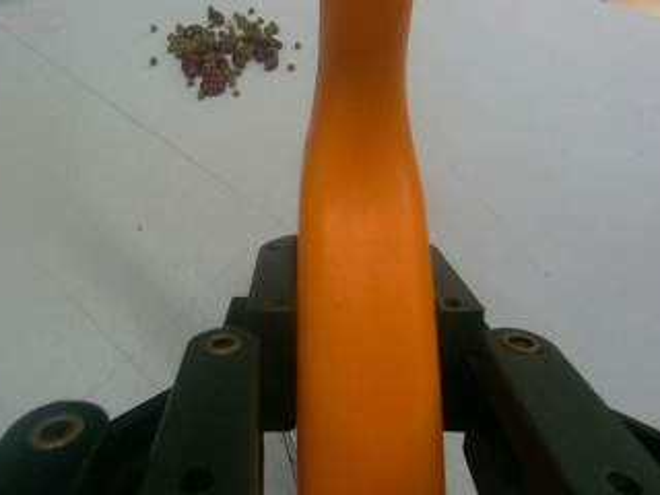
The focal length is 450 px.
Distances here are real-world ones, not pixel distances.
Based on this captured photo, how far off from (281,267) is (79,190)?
0.187 meters

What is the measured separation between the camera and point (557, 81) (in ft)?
0.941

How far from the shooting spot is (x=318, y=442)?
0.218ft

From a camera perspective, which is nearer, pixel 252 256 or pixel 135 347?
pixel 135 347

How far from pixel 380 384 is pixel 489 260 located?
6.35 inches

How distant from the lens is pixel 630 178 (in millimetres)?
245

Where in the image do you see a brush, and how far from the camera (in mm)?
[364, 256], 76 mm

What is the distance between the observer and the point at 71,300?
0.196 metres

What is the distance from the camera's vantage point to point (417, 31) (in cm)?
31.3

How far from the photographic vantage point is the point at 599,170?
0.247 metres

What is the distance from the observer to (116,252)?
21.0 cm

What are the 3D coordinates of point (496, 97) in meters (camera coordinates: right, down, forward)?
(0.100, -0.091, 0.277)

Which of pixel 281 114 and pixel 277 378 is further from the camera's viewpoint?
pixel 281 114

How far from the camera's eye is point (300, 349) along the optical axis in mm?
74

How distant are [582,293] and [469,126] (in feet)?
0.365

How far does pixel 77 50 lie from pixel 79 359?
22.6cm

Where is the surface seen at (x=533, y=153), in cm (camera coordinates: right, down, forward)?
(11.1, -5.2, 25.2)

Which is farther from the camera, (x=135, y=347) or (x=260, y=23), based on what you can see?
(x=260, y=23)
